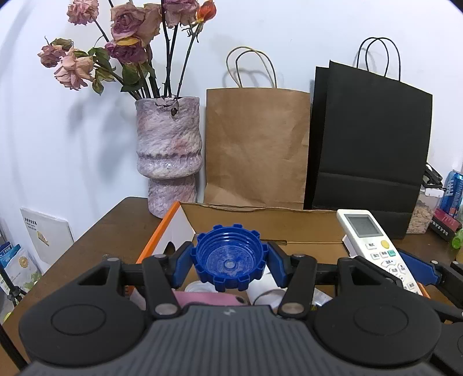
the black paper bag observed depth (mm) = 304
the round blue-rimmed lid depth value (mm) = 145
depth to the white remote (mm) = 158
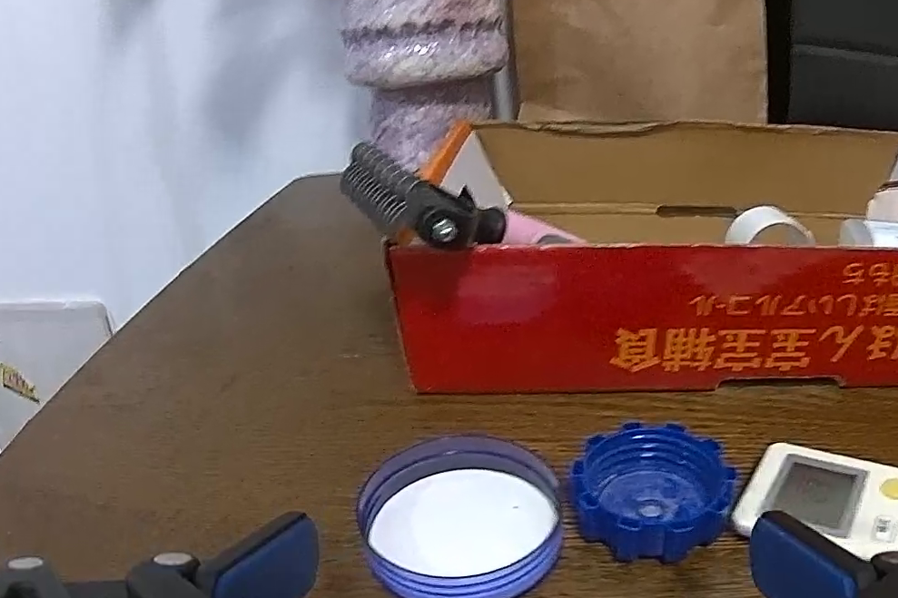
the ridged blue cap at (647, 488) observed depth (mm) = 214
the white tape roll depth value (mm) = 337
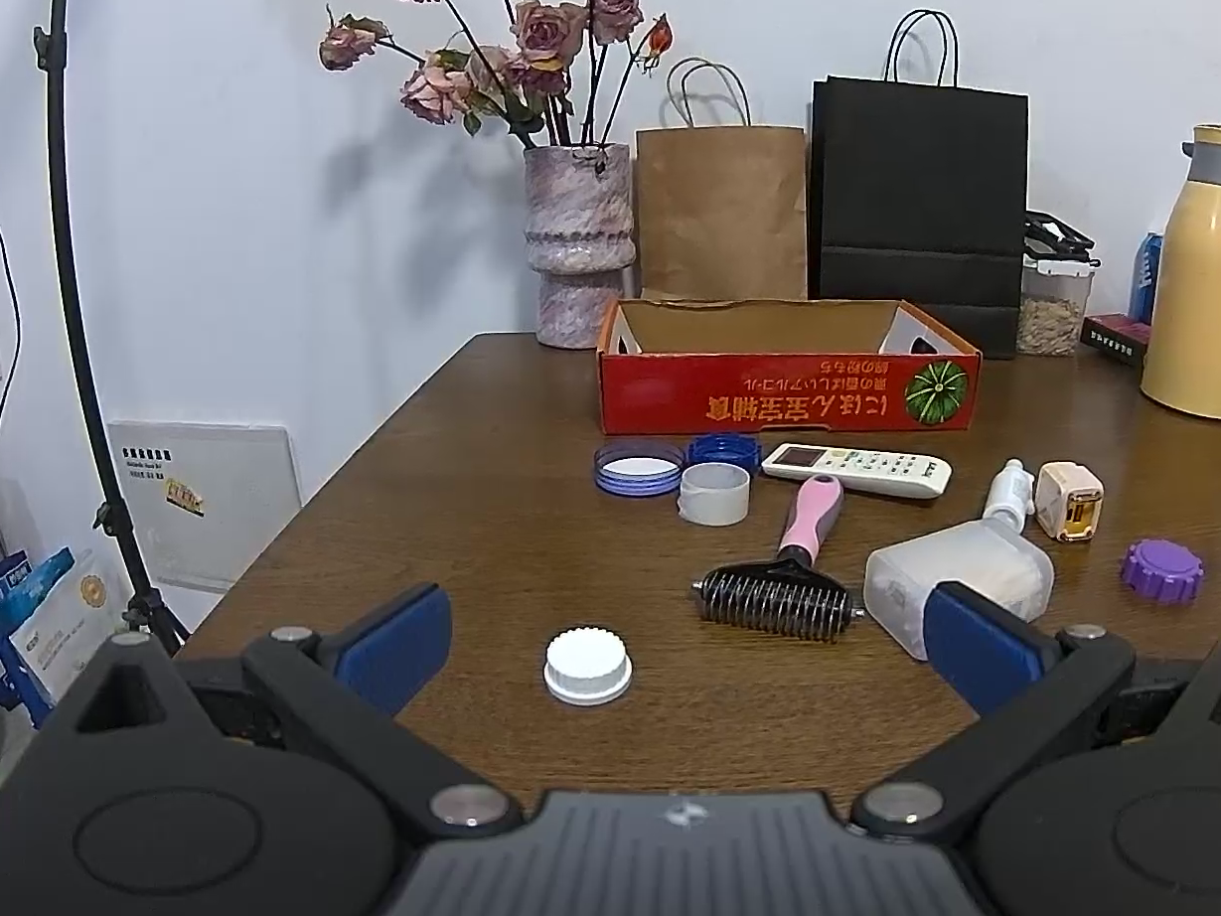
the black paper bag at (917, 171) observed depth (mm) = 790
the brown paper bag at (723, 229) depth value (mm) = 855
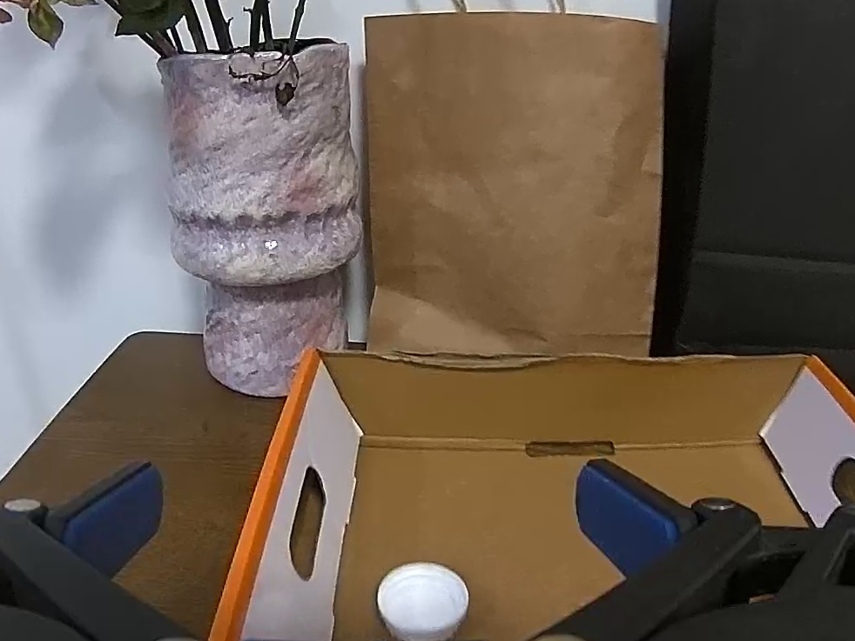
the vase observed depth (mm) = 374
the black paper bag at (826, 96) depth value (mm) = 315
